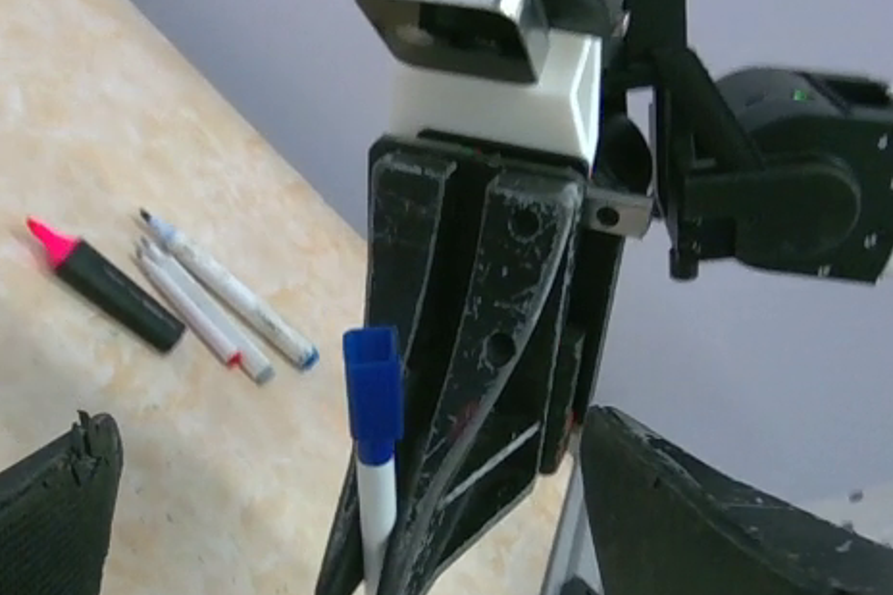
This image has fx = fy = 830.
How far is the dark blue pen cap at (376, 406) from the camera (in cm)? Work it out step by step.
True size: about 3.3 cm
Edges: (369, 327), (381, 463)
Apparent size = sqrt((381 - 369)^2 + (463 - 327)^2) = 137 px
Distance from the camera = focal length * true size / apparent size = 830 * 3.3 / 137 = 20.0 cm
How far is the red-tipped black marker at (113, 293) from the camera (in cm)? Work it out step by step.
True size: about 9.8 cm
Edges: (28, 222), (175, 344)
Apparent size = sqrt((175 - 28)^2 + (344 - 222)^2) = 191 px
Distance from the camera = focal length * true size / apparent size = 830 * 9.8 / 191 = 42.6 cm
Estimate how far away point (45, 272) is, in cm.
42.7
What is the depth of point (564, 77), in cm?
21.2
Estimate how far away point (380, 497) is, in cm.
20.4
